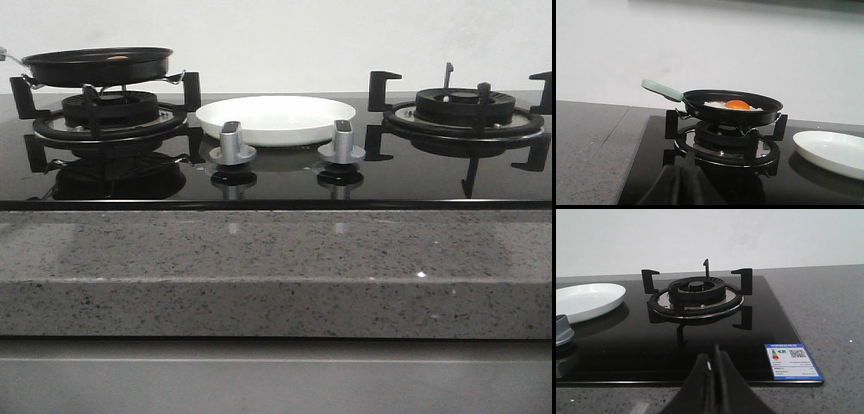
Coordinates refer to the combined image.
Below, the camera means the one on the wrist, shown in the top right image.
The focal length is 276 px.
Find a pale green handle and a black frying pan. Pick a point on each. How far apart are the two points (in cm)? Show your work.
Pale green handle: at (661, 89), depth ≈ 37.7 cm
Black frying pan: at (729, 116), depth ≈ 38.8 cm
Gap in the image plane ≈ 10.1 cm
Depth gap = 38.8 − 37.7 = 1.1 cm
Total distance = √(gap in the image plane² + depth gap²) = √(10.1² + 1.1²) = 10.2 cm
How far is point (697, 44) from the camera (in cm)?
69.1
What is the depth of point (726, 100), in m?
0.53
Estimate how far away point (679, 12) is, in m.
0.67
